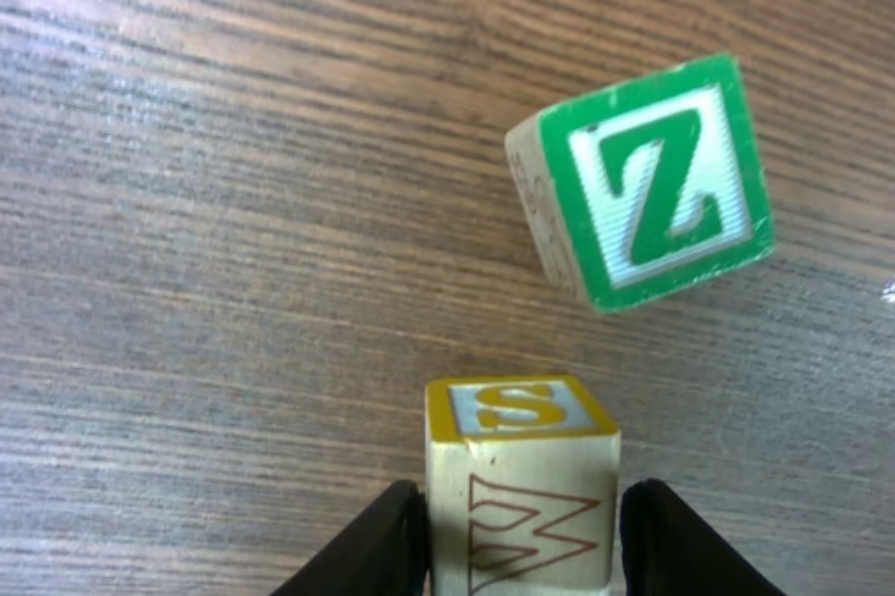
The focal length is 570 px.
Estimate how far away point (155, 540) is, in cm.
10.9
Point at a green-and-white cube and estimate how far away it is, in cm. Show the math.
Location: (635, 167)
Edges: (615, 87), (680, 288)
Apparent size = √((680 − 615)² + (288 − 87)²) = 211 px
Actual size ≈ 3.0 cm
Depth = focal length × actual size / apparent size = 570 × 3.0 / 211 = 8.1 cm
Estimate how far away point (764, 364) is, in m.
0.124
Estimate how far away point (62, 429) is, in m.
0.102
